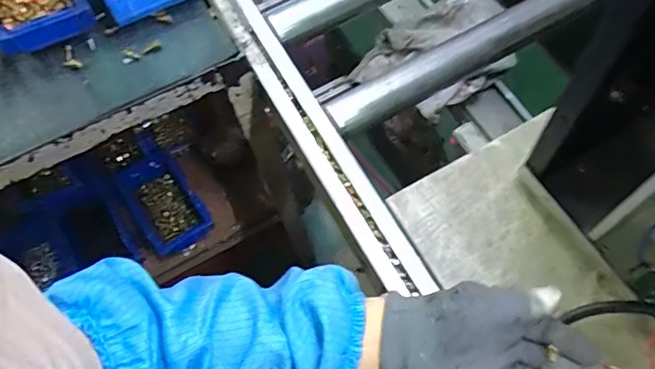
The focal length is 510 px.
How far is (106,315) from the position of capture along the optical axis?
0.31 metres

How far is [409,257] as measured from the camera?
0.47 metres

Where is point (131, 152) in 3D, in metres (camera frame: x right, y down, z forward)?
(-0.365, -0.059, 0.962)

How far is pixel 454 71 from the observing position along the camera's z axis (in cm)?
59.4

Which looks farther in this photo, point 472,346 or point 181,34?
point 181,34

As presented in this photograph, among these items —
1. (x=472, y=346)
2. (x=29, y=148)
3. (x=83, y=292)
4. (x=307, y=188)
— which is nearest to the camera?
(x=83, y=292)

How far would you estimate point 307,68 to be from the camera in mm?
1358

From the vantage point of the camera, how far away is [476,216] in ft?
1.58

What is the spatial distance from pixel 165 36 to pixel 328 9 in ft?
0.66

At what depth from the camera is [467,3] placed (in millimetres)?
816

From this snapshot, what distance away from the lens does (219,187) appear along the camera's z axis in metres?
1.01

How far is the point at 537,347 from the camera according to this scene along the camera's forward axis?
379 millimetres

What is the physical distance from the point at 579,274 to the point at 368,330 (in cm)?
20.9

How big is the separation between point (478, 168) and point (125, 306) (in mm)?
338

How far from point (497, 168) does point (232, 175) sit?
612mm

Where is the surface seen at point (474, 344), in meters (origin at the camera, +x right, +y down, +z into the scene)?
(0.102, 0.111, 0.353)

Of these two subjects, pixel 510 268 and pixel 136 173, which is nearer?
pixel 510 268

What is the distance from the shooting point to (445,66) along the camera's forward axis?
23.18 inches

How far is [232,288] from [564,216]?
1.001 ft

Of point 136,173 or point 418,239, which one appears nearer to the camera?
point 418,239

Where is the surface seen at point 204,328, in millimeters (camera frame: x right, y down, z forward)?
(-80, 94, 338)

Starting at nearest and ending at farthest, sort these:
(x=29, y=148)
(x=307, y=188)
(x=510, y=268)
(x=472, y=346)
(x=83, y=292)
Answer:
(x=83, y=292), (x=472, y=346), (x=510, y=268), (x=29, y=148), (x=307, y=188)

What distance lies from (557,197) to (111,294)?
1.331ft
